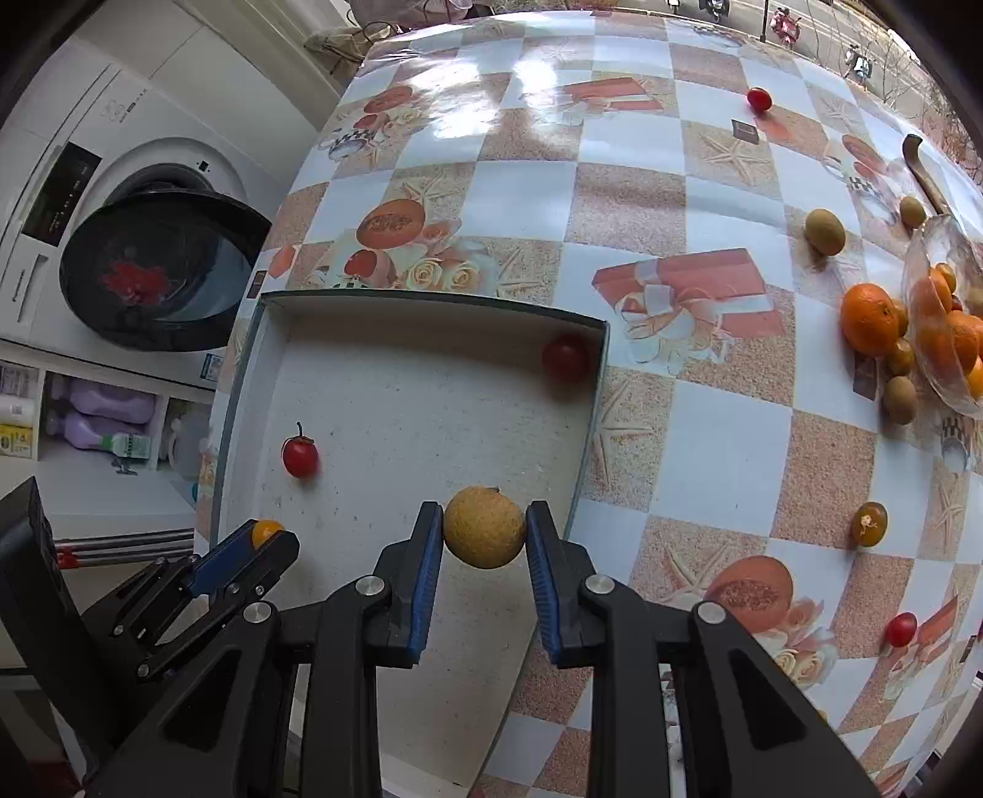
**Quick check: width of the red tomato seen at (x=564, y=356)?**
2.1 cm

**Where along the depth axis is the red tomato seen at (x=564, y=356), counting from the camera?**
15.8 cm

